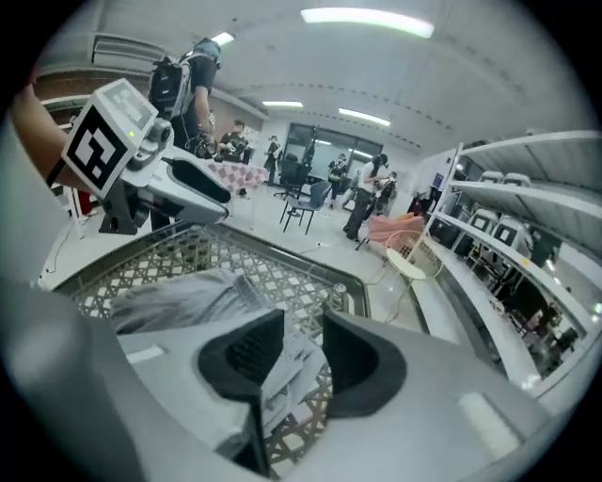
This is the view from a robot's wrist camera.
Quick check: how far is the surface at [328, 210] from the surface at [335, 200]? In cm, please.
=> Around 72 cm
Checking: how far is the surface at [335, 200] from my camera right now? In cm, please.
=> Around 441 cm
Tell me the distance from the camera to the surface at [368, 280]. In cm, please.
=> Around 160 cm
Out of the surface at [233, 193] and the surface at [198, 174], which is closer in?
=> The surface at [198, 174]
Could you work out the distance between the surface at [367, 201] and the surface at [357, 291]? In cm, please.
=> Around 227 cm
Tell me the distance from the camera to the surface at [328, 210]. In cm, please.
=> Around 391 cm
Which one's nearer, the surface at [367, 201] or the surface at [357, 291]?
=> The surface at [357, 291]
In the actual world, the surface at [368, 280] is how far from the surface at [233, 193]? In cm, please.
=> Around 180 cm
